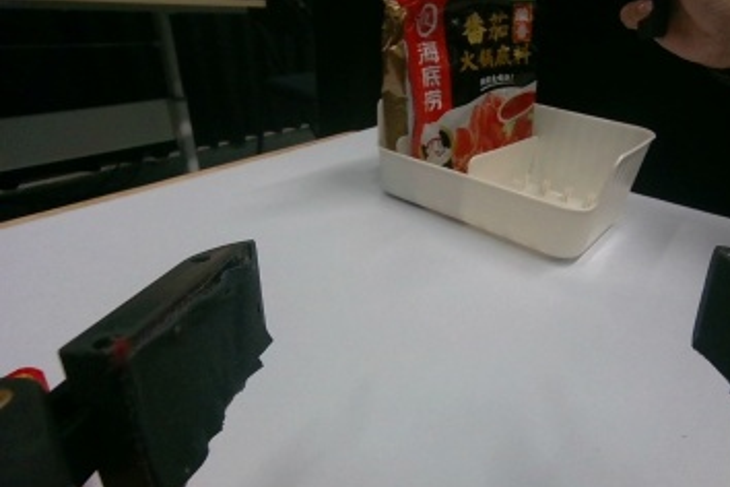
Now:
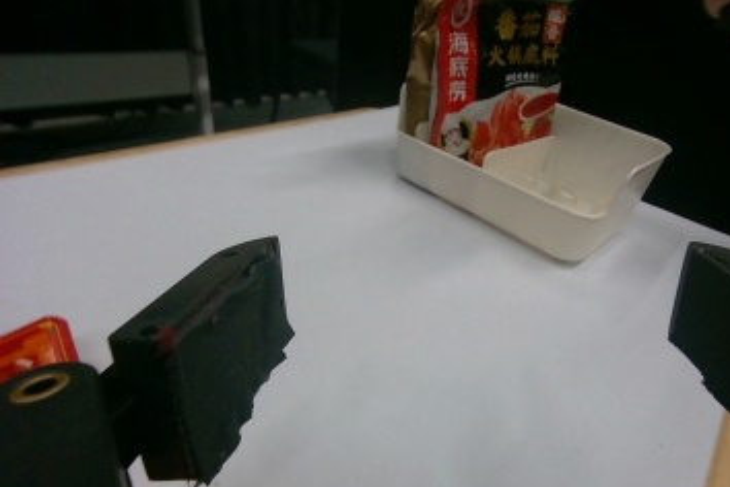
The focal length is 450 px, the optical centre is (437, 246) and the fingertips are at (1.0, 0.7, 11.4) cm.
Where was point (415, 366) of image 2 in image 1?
[415, 378]
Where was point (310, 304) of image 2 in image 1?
[300, 325]
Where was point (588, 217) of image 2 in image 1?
[580, 210]
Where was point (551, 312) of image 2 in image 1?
[553, 311]
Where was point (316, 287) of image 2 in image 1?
[306, 308]
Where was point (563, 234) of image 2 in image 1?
[557, 231]
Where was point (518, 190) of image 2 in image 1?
[506, 191]
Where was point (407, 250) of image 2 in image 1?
[398, 264]
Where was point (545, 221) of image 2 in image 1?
[537, 220]
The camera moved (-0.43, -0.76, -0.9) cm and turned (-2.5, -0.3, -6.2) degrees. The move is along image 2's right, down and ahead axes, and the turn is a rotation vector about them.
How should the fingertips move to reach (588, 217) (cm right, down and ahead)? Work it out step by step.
Same point in image 1: (580, 210)
Lens distortion: small
Without the rotation = (580, 210) rotated by (2.5, 0.3, 6.2) degrees = (587, 206)
Parallax in y = 206 - 217 = -11 px
Pixels from centre = 206 - 246 = -40 px
Depth = (focal length * move down - pixels from centre * move ahead) / parallax = (450 * (-0.76) - (-40) * (-0.9)) / (-11) = (-342 - 36) / (-11) = -378 / (-11) = 34.4 cm
Right of the camera = (x - centre x) * depth / focal length = (588 - 437) * 34.4 / 450 = 11.5 cm
Down from the camera = (y - centre y) * depth / focal length = (217 - 246) * 34.4 / 450 = -2.2 cm
From the fingertips = (right, down, depth) - fingertips = (11.5, -2.2, 34.4) - (1.0, 0.7, 11.4) = (10.5, -2.9, 23.0) cm
Would closing now pinch that exact spot? no
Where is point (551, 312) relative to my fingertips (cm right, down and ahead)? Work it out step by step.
Same point in image 1: (553, 311)
Lens distortion: small
Without the rotation = (553, 311) rotated by (2.5, 0.3, 6.2) degrees = (548, 303)
Parallax in y = 303 - 312 = -9 px, too small to triangulate
Depth by eye: about 32.4 cm
Right of the camera = (x - centre x) * depth / focal length = (551 - 437) * 32.4 / 450 = 8.2 cm
Down from the camera = (y - centre y) * depth / focal length = (312 - 246) * 32.4 / 450 = 4.8 cm
From the fingertips = (right, down, depth) - fingertips = (8.2, 4.8, 32.4) - (1.0, 0.7, 11.4) = (7.2, 4.1, 21.0) cm
Would closing now pinch that exact spot? no
